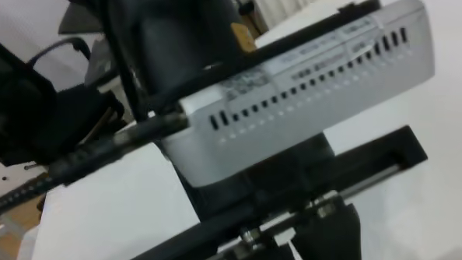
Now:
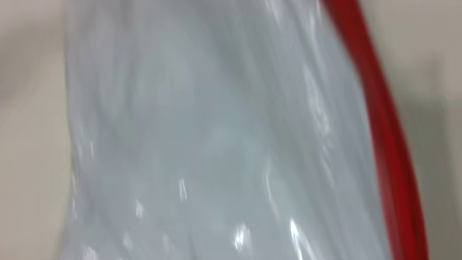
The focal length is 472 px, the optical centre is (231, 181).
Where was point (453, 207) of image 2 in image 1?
out of view
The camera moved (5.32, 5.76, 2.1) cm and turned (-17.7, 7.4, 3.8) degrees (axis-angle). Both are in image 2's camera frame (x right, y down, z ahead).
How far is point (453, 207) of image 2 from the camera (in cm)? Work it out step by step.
Match in image 1: out of view, so can't triangulate
Depth ≈ 19.8 cm
